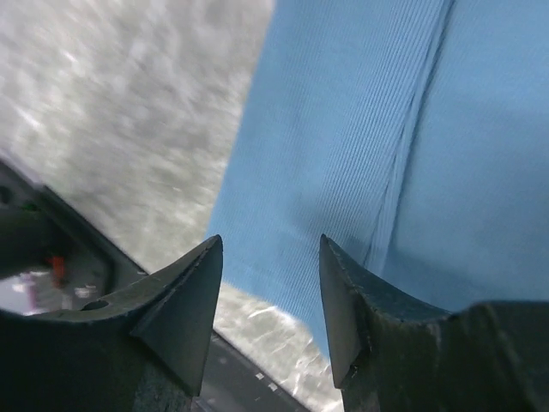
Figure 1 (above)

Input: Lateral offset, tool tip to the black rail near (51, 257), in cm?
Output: 20.7 left
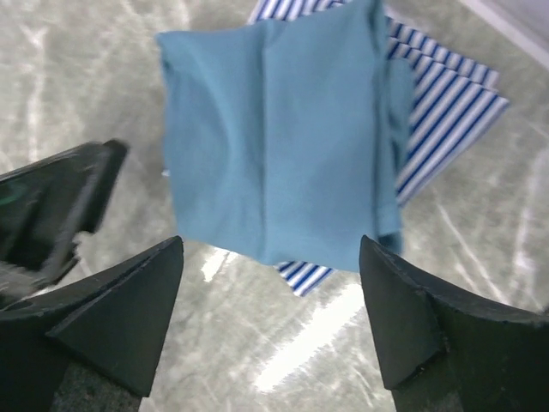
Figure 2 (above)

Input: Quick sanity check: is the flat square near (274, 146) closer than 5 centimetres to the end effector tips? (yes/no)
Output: No
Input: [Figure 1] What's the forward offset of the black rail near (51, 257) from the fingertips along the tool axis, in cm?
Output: 7.6
